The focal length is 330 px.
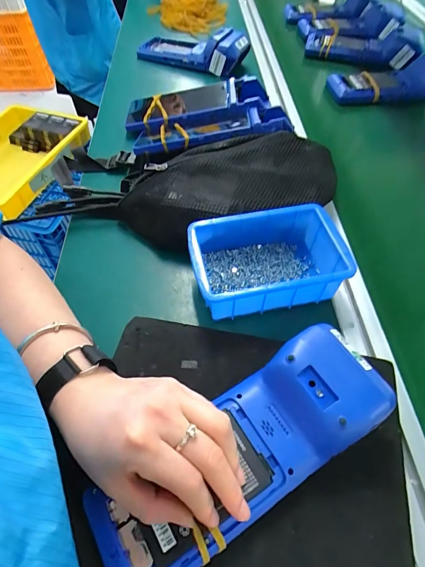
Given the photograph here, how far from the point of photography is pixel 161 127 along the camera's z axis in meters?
0.486

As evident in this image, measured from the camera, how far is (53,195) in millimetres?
417

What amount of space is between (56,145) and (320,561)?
3.566ft

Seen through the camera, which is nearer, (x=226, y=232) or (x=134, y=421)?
(x=134, y=421)

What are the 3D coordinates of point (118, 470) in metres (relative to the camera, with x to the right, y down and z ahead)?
(-0.056, 0.112, 0.200)

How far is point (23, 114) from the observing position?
3.192 ft

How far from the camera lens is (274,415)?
0.826 ft

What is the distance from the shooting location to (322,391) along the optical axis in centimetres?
23.8

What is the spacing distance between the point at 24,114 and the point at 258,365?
1063mm

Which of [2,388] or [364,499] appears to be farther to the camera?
[364,499]

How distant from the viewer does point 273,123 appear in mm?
427

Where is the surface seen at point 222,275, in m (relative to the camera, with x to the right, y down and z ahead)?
(0.011, -0.009, 0.357)

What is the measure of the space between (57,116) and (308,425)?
1.086 m

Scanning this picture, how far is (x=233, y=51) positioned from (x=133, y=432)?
0.631m

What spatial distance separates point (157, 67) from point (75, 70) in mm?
487

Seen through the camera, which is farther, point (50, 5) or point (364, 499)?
point (50, 5)

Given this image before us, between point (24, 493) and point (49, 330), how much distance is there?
12.3 centimetres

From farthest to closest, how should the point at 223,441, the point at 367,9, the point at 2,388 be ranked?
the point at 367,9
the point at 223,441
the point at 2,388

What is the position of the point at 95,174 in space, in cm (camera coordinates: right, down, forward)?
(-16.4, -15.3, 46.8)

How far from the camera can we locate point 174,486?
194 millimetres

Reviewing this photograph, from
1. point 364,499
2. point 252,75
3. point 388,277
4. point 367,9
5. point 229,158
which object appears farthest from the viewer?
point 388,277

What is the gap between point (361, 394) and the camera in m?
0.237

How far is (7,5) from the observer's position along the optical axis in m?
1.410
